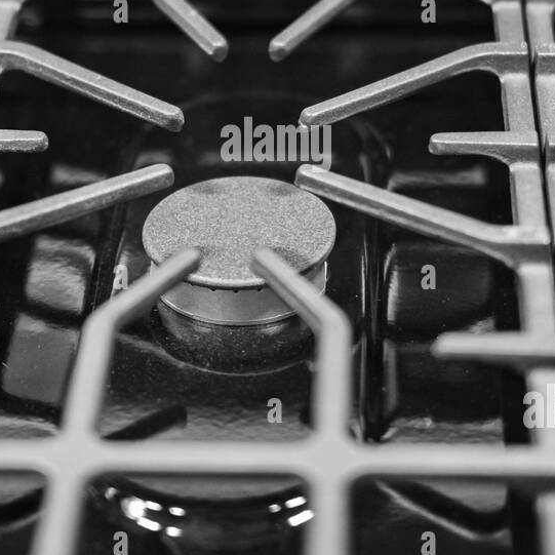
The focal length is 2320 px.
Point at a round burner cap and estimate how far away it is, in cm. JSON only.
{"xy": [236, 242], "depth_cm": 85.3}
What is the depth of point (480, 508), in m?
0.808
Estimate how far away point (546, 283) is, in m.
0.811
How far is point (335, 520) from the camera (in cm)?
73.4
